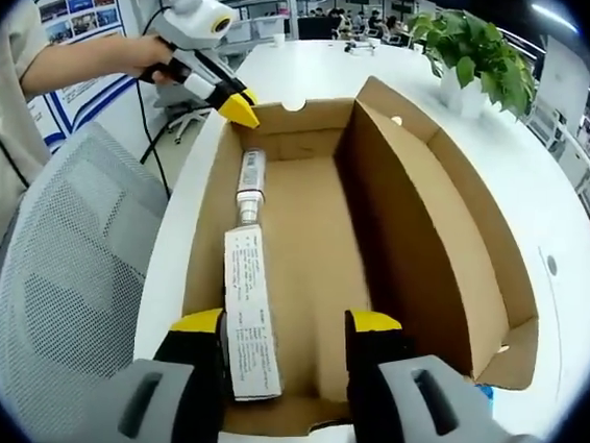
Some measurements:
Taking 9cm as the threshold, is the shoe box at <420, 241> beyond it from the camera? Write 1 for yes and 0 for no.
1
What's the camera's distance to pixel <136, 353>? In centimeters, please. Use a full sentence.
The camera is separated from pixel <136, 353> by 14.9cm.
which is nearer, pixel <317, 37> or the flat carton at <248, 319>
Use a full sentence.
When pixel <317, 37> and the flat carton at <248, 319> are compared by distance to the camera, the closer is the flat carton at <248, 319>.
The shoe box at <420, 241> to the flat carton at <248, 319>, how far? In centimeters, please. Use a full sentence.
Measured point to point, the shoe box at <420, 241> and the flat carton at <248, 319> are 12.4cm apart.
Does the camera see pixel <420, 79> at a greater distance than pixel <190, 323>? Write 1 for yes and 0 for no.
1
